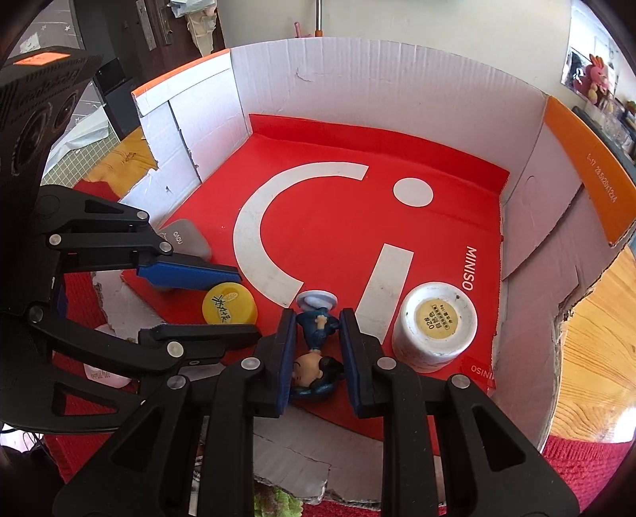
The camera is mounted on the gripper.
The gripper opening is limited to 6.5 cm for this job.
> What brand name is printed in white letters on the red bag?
The red bag has the name MINISO printed on it.
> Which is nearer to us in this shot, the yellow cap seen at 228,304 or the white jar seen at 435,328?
The white jar is closest.
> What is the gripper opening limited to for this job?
The gripper opening is limited to 6.5 cm.
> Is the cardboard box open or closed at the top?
The cardboard box is open at the top.
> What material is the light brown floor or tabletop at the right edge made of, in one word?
Wood
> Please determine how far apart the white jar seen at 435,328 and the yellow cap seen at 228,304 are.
About 9.8 centimetres apart.
